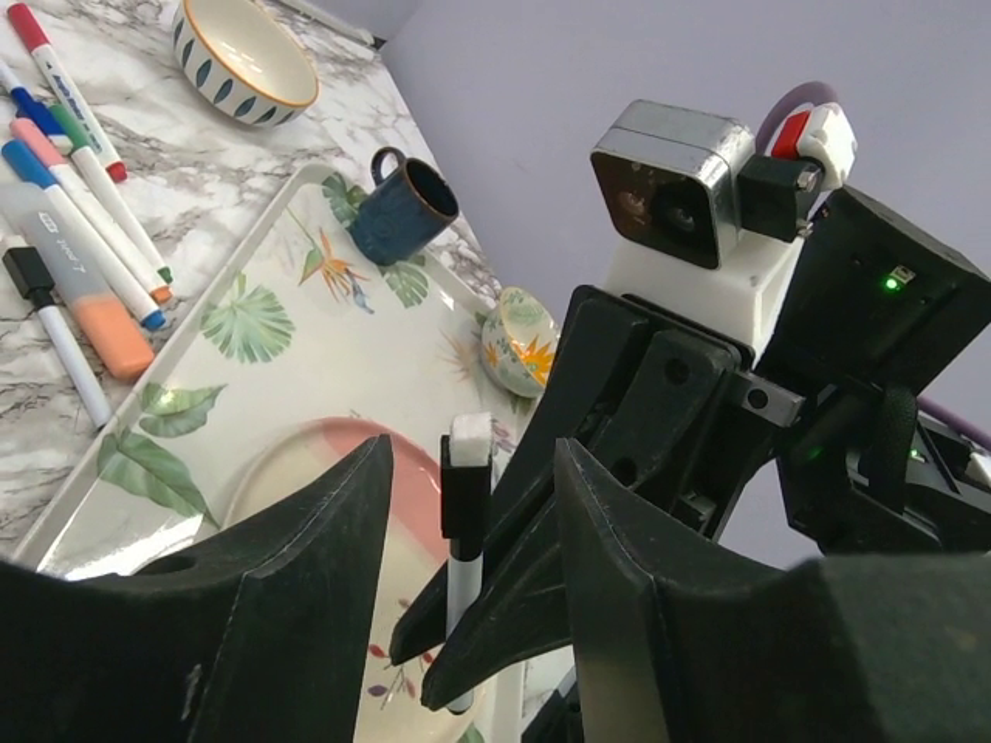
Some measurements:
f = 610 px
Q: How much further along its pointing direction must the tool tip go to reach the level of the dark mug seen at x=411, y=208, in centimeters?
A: approximately 34.1 centimeters
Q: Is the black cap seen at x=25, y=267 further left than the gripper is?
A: yes
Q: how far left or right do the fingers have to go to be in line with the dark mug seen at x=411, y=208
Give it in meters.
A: left 0.065 meters
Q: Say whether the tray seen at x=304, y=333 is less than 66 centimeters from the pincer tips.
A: yes
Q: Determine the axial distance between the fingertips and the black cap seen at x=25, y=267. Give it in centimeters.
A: approximately 15.4 centimeters
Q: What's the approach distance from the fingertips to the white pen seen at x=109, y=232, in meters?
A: approximately 0.204 meters
